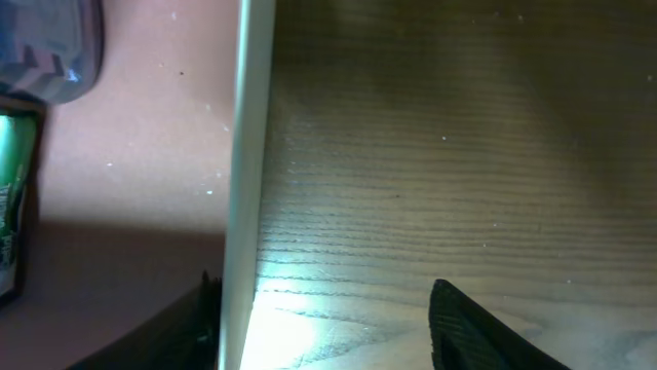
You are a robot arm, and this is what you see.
What distance is the green Dettol soap bar near 16,123 from the robot's fingertips in centimetres? Answer in a sentence.
Measured at the fingertips, my distance to the green Dettol soap bar near 16,123 is 15.8 cm.
